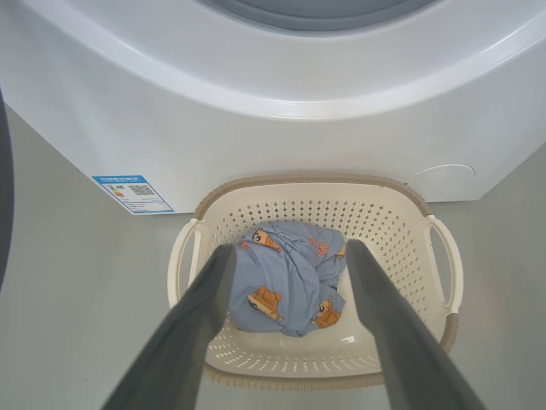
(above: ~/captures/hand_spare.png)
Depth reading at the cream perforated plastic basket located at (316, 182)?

approximately 36 centimeters

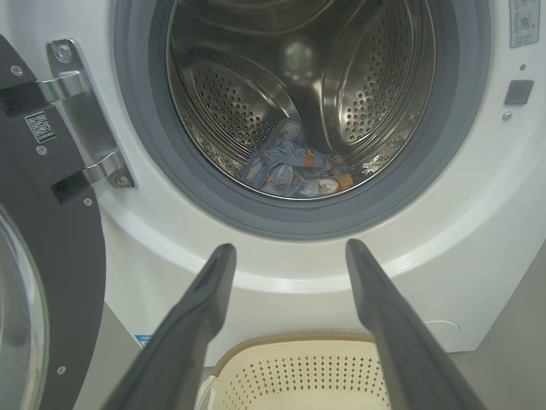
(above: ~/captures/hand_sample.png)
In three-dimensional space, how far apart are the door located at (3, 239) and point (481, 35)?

approximately 35 centimeters

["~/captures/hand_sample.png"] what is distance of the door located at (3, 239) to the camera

approximately 15 centimeters

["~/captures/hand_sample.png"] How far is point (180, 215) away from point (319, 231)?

approximately 16 centimeters

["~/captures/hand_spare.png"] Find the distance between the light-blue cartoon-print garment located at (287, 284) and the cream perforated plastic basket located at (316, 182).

approximately 14 centimeters

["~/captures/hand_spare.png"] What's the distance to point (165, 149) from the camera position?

approximately 32 centimeters

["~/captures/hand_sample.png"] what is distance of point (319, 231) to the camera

approximately 34 centimeters

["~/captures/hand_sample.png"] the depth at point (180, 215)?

approximately 33 centimeters

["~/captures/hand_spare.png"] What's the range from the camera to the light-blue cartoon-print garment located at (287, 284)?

approximately 38 centimeters

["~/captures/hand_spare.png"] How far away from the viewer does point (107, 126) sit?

approximately 29 centimeters

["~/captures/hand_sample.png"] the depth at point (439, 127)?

approximately 26 centimeters

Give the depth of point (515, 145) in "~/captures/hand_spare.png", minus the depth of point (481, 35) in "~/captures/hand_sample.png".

11 centimeters

